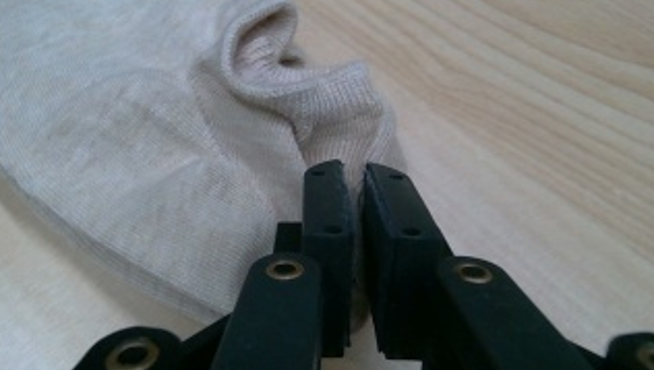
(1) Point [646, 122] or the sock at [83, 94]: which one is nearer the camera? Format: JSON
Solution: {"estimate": "sock at [83, 94]"}
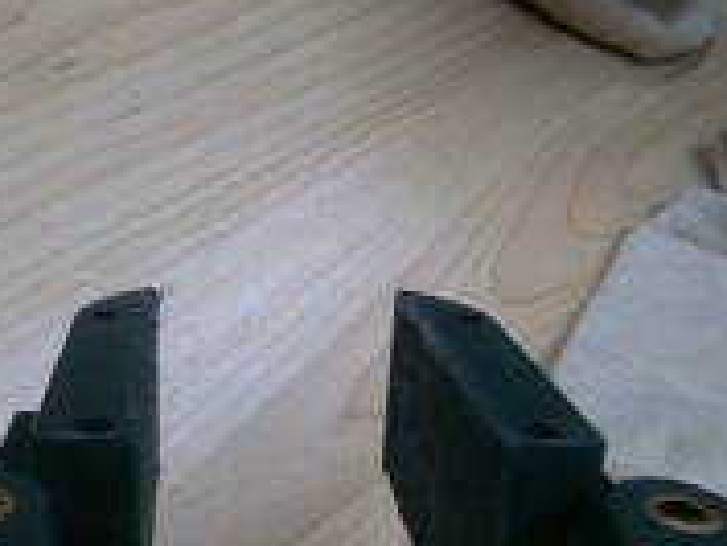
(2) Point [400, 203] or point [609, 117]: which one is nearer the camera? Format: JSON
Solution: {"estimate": "point [400, 203]"}
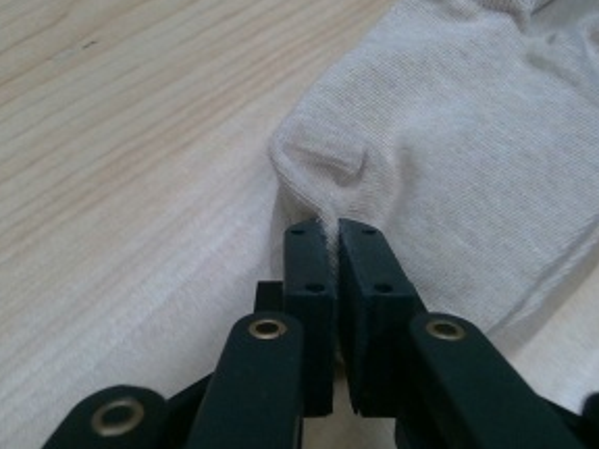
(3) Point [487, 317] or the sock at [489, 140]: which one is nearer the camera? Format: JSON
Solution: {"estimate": "point [487, 317]"}
